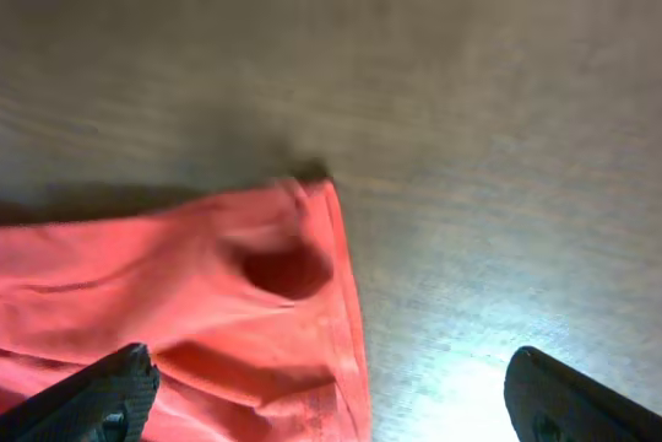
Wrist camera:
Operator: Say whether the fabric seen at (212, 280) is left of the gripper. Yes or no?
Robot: Yes.
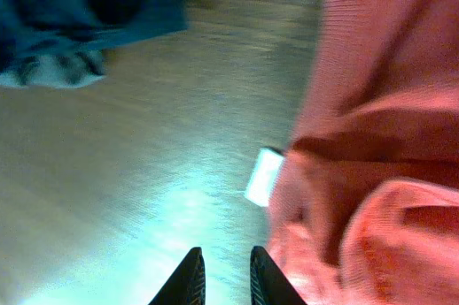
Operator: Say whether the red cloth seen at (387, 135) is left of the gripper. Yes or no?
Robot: No.
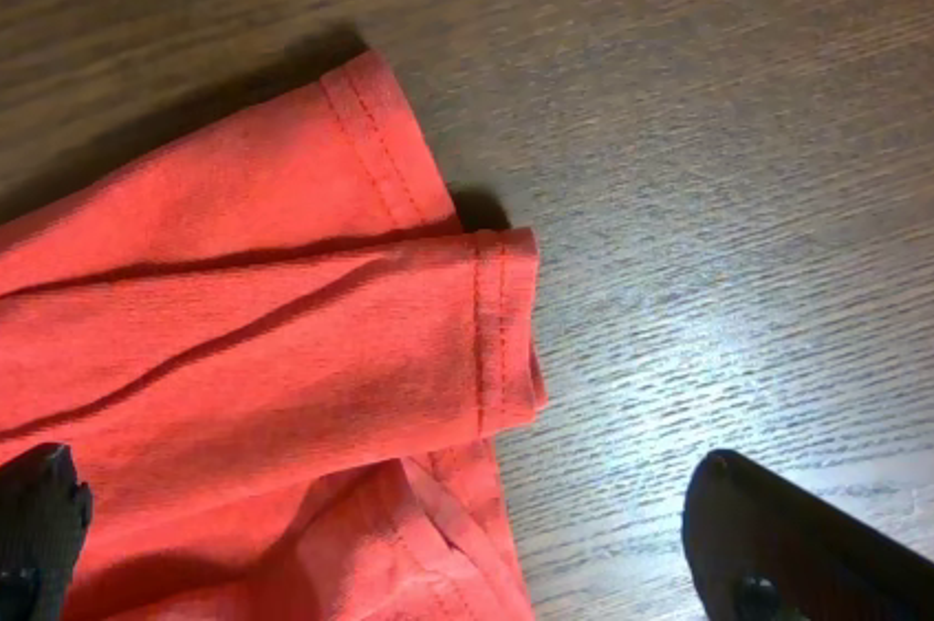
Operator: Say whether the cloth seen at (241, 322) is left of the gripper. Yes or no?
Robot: Yes.
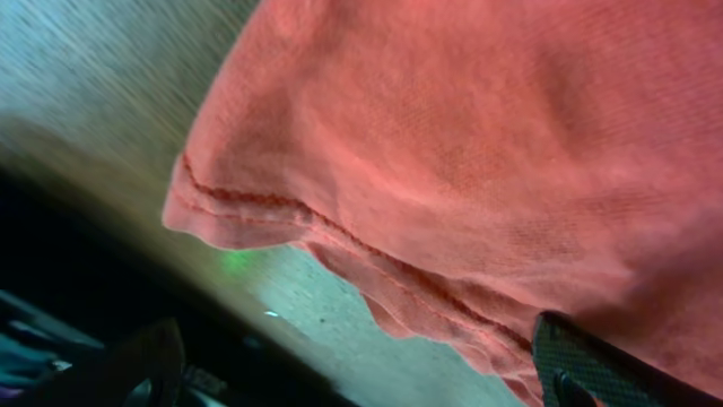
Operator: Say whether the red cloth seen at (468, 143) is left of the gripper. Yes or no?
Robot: No.
